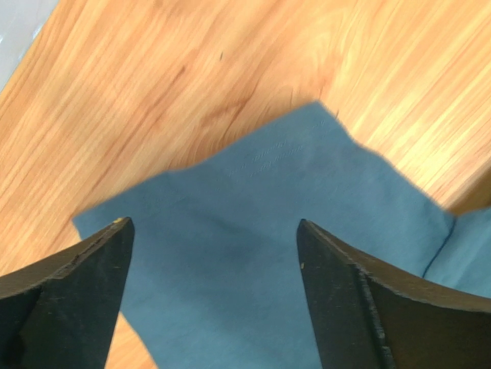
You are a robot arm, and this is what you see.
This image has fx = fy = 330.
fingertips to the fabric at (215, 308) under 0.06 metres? No.
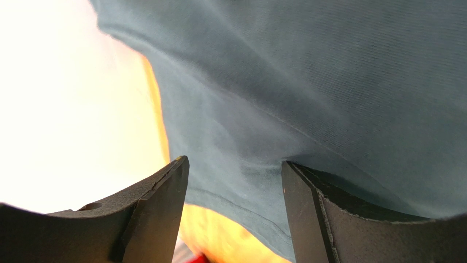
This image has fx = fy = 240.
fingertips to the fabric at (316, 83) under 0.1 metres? Yes.
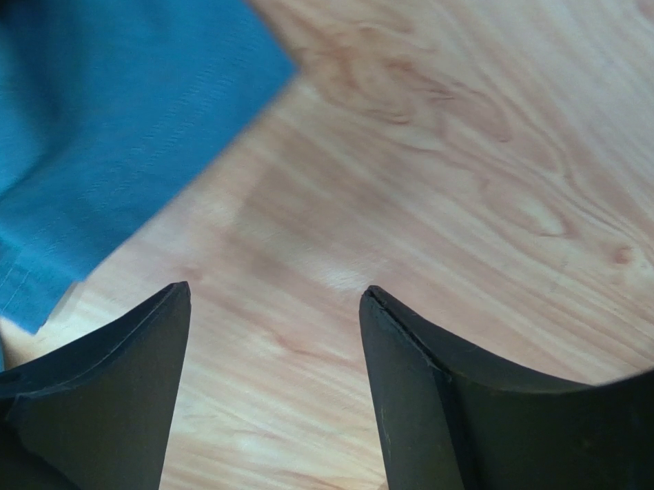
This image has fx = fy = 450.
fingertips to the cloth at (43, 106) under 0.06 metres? No.
